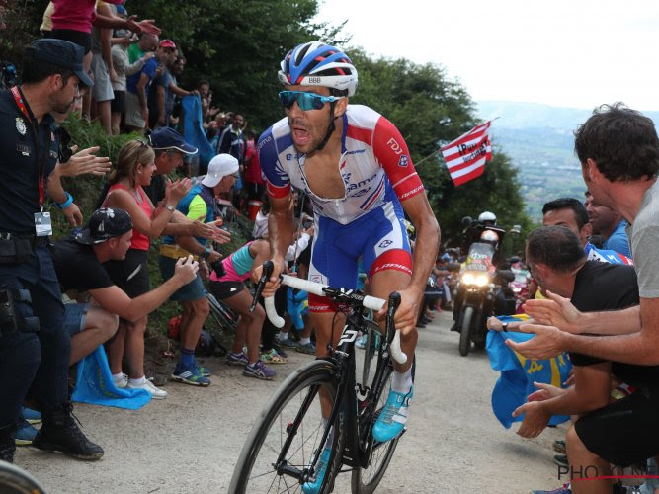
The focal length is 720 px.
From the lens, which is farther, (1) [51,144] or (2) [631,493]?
(1) [51,144]

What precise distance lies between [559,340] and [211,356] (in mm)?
6268

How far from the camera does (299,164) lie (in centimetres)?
442

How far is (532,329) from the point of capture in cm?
306

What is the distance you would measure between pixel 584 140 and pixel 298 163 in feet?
6.08

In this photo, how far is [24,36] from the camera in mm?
9656

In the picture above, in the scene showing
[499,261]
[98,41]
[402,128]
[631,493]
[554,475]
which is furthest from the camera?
[402,128]

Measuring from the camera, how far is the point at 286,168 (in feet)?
14.8

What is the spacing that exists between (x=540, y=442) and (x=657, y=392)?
12.3ft

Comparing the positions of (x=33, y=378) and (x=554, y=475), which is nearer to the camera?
(x=33, y=378)

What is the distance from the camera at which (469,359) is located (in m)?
11.5

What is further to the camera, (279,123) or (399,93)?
(399,93)

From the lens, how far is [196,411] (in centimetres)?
629

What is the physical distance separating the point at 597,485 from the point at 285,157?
8.27ft

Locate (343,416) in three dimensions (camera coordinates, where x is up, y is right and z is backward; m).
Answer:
(-0.90, 0.07, -3.82)

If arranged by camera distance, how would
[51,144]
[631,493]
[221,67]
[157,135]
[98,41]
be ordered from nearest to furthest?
1. [631,493]
2. [51,144]
3. [157,135]
4. [98,41]
5. [221,67]

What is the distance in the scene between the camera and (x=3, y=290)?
388cm

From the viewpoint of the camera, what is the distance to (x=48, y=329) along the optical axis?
4.52 metres

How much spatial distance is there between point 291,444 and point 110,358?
3211 millimetres

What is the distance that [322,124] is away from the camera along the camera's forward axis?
4056 mm

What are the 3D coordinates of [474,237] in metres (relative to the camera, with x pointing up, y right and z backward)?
(0.18, 2.75, -13.56)

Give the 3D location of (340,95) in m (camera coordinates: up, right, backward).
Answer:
(0.85, 0.06, -4.02)

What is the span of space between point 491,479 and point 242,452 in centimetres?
289
